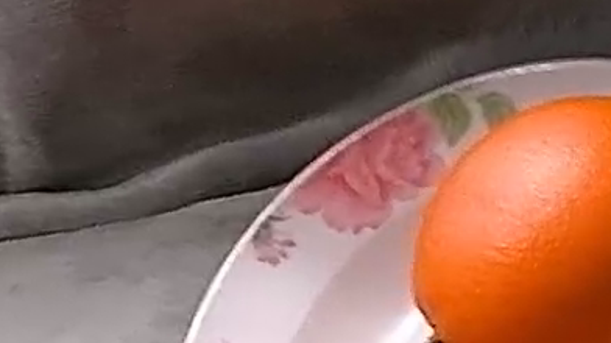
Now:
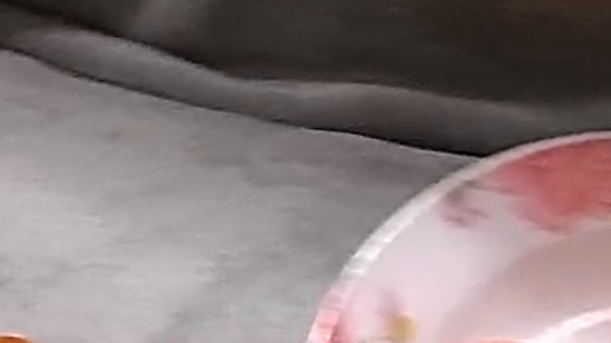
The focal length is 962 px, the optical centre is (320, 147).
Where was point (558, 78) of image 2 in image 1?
[340, 78]
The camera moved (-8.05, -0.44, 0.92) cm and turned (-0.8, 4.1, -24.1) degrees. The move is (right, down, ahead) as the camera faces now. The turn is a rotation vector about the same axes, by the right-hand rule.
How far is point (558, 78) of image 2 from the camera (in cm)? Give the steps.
Same point in image 1: (340, 78)
Lens distortion: too large to triangulate
Estimated depth ≈ 29.6 cm
